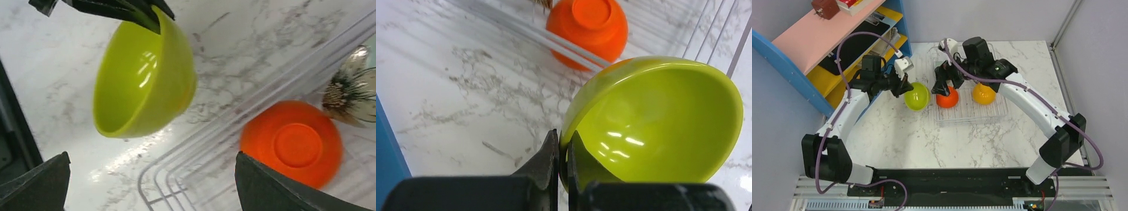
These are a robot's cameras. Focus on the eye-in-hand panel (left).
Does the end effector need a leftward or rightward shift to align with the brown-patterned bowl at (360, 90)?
Right
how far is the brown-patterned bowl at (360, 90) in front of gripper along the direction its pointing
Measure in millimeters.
108 millimeters
